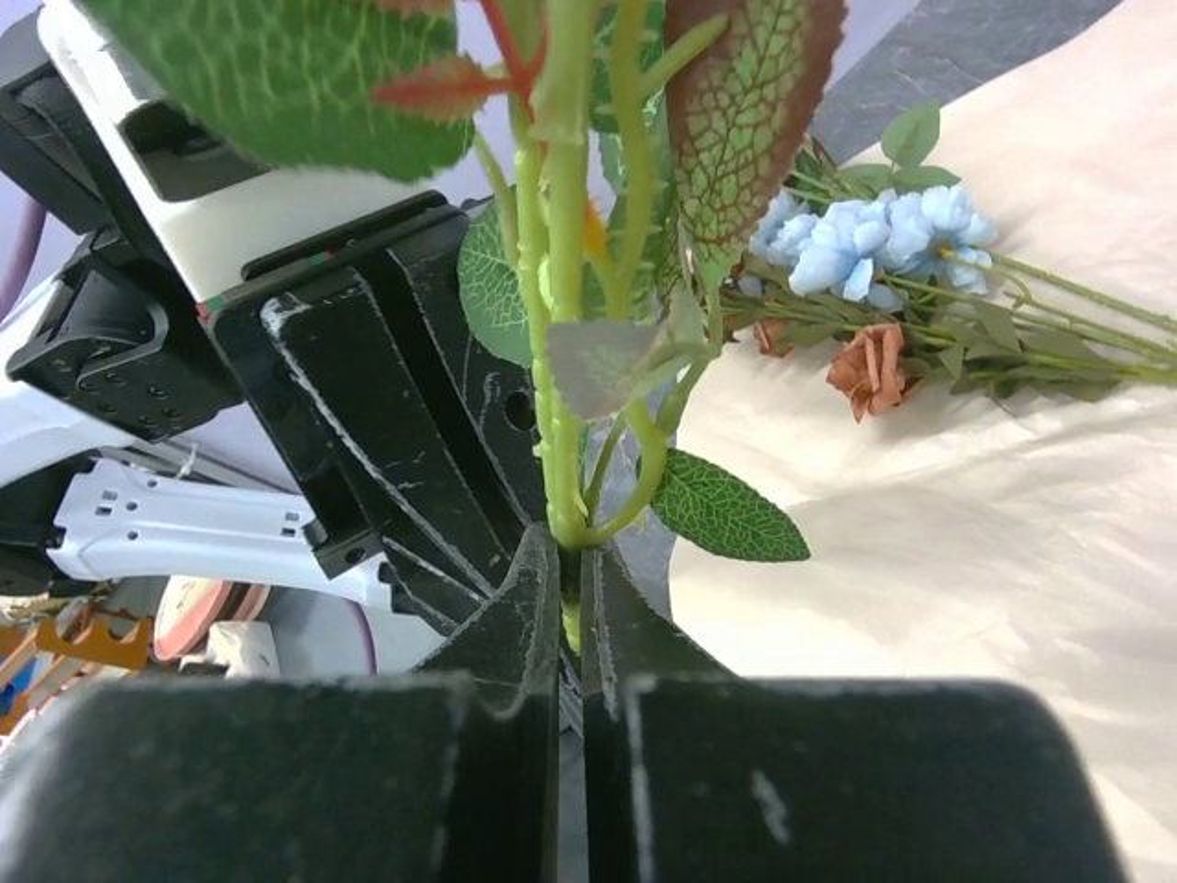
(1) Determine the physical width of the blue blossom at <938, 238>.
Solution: 61 mm.
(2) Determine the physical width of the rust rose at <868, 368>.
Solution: 41 mm.
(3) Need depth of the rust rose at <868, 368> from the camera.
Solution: 403 mm.
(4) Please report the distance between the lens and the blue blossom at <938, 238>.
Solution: 426 mm.
